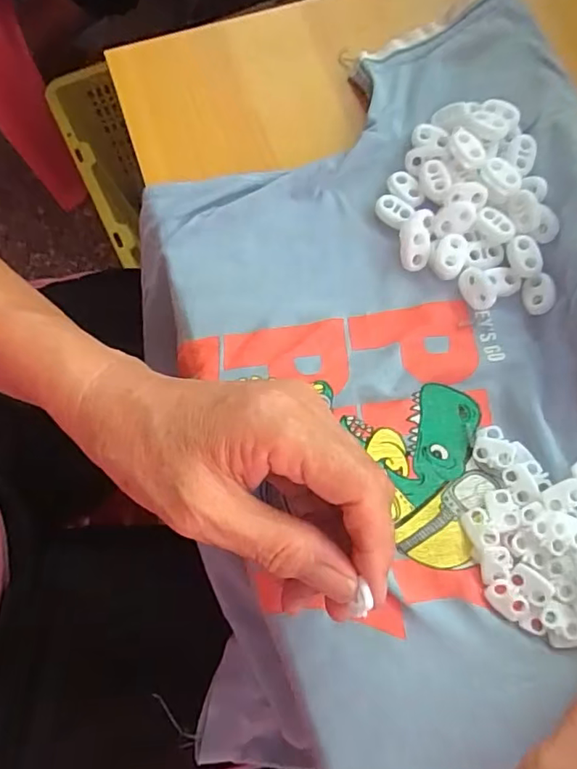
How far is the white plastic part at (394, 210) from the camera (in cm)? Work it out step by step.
Endpoints: (377, 200), (407, 221)
Real size ~ 2.0 cm
Apparent size = sqrt((407 - 377)**2 + (221 - 200)**2) = 37 px
Focal length ~ 550 px
Depth = focal length * real size / apparent size = 550 * 2.0 / 37 = 29.7 cm
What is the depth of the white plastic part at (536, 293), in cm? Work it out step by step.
Endpoints: (538, 273), (538, 315)
Real size ~ 2.1 cm
Apparent size = 315 - 273 = 42 px
Depth = focal length * real size / apparent size = 550 * 2.1 / 42 = 27.5 cm
